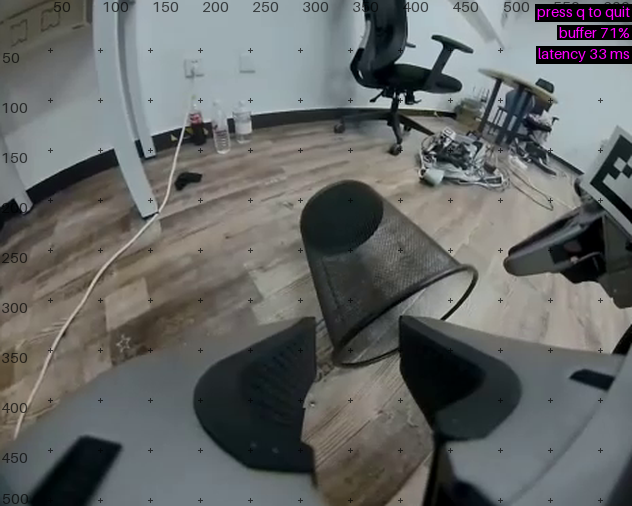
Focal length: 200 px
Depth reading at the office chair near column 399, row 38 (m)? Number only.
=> 0.569
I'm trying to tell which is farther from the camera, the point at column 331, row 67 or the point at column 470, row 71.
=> point at column 470, row 71
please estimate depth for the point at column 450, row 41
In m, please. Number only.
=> 0.491
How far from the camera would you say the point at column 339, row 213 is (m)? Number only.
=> 0.347
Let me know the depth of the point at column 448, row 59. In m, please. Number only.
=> 0.574
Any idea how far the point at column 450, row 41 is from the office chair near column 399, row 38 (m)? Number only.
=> 0.238
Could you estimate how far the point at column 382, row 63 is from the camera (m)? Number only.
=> 0.671
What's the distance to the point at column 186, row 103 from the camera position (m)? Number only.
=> 0.773
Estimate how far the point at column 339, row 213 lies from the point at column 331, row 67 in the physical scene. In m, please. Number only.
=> 1.269
